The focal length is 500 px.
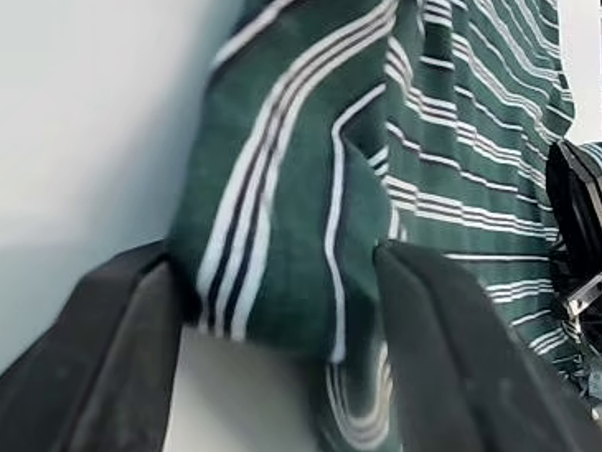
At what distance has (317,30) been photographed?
107 millimetres

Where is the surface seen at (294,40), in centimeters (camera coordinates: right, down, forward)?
(-0.1, -3.9, 10.3)

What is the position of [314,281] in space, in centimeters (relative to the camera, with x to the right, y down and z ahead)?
(0.2, 1.0, 9.2)

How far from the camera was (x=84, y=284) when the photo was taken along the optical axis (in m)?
0.07

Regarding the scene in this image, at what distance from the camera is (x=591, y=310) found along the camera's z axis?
33.4 centimetres

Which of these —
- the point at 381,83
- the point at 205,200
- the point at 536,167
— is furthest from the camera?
the point at 536,167

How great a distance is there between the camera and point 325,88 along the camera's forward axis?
0.11 meters

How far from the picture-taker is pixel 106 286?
69mm

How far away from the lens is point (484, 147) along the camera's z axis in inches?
8.78

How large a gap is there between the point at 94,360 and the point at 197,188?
36mm

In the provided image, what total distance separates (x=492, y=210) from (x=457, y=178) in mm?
49

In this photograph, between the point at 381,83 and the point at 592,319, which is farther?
the point at 592,319

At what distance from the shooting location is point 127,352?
0.07 metres

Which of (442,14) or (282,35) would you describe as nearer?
(282,35)

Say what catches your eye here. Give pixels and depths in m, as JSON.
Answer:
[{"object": "sleeve", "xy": [305, 183], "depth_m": 0.098}]

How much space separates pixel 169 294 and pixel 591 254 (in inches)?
12.38

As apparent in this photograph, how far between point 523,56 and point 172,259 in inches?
10.91

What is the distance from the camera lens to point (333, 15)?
0.358 feet
